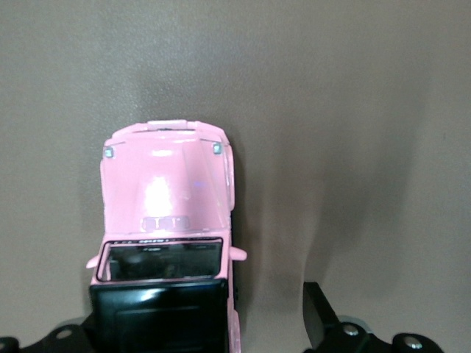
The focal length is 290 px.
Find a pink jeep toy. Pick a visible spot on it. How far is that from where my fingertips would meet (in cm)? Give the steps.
Where the fingertips would meet: pixel (219, 287), depth ≈ 16.4 cm
Pink jeep toy: pixel (163, 284), depth ≈ 9.8 cm
Forward = object depth − fingertip depth = 9.8 − 16.4 = -6.6 cm
Right of the fingertips ≈ -1.5 cm
Down from the fingertips ≈ -2.6 cm
Distance = √(forward² + right² + down²) = √((-6.6)² + (-1.5)² + (-2.6)²) = 7.3 cm
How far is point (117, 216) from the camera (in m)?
0.113
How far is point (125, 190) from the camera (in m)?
0.113
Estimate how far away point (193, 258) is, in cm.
10.7
